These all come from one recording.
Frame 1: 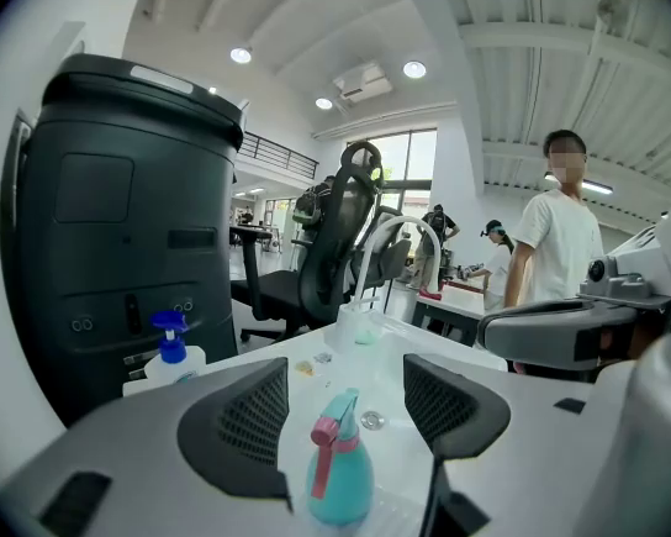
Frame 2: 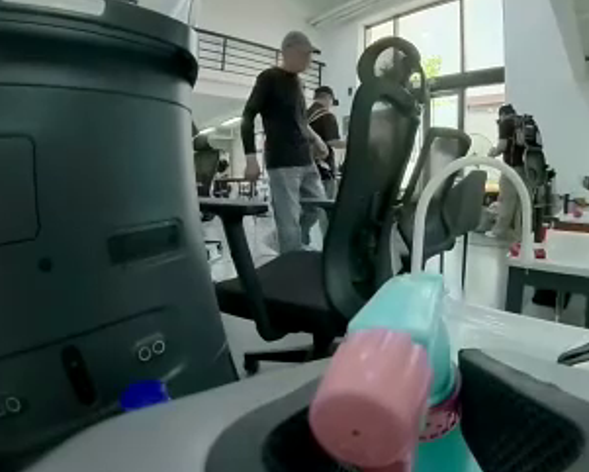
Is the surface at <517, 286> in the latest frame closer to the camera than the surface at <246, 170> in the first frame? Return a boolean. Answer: true
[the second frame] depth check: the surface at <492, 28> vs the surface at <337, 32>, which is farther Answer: the surface at <337, 32>
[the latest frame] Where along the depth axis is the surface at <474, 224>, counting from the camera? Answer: 1.58 meters
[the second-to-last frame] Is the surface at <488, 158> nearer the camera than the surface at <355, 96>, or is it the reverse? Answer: the surface at <488, 158>
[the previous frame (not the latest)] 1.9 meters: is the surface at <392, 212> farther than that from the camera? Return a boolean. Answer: false
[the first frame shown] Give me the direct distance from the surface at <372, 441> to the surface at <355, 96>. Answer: 6.70 meters
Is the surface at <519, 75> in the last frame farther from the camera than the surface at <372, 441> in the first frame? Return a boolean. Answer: true
